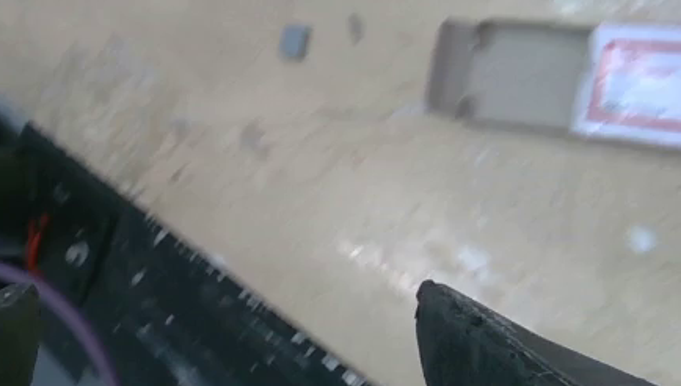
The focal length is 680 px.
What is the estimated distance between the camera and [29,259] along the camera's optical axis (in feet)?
1.47

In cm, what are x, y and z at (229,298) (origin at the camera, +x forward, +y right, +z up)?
(35.5, -5.9, -5.6)

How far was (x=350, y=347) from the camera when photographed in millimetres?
317

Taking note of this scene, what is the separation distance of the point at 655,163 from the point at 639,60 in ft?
0.12

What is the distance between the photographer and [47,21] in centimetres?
46.5

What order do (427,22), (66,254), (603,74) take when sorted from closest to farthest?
(603,74)
(427,22)
(66,254)

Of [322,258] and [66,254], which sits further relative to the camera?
[66,254]

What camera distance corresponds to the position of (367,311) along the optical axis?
12.31 inches

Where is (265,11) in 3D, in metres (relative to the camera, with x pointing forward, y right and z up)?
(0.353, -0.039, 0.093)

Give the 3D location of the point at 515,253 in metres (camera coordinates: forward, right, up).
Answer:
(0.278, 0.066, -0.024)

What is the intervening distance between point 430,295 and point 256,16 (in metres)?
0.25

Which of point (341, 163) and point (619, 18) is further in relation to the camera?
point (341, 163)

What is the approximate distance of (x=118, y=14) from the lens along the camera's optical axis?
1.378ft

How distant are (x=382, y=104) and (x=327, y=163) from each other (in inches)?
1.53

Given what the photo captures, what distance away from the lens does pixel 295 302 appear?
0.34 m

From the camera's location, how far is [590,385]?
9.3cm

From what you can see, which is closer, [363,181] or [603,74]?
[603,74]

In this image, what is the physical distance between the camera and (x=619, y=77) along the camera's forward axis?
25.0cm

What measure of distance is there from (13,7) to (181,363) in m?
0.31

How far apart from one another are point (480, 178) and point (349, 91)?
7.6 cm

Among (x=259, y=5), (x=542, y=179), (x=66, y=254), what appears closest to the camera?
(x=542, y=179)

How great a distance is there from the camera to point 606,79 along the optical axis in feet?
0.83

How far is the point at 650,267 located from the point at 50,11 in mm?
407
